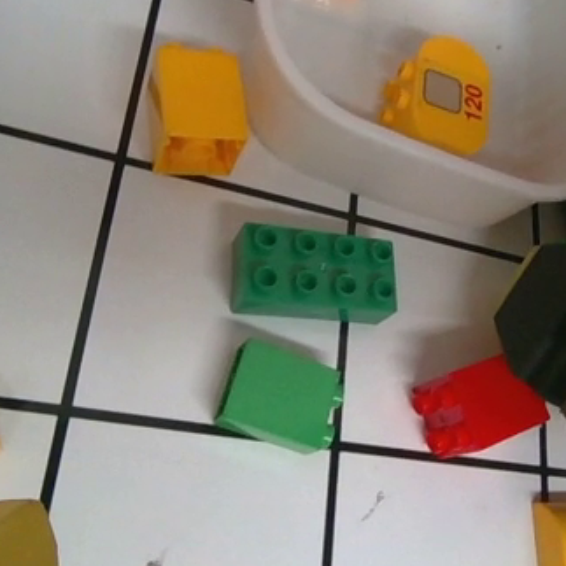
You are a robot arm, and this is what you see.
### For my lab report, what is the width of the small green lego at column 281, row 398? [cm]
3.9 cm

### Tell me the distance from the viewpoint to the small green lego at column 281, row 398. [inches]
10.0 in

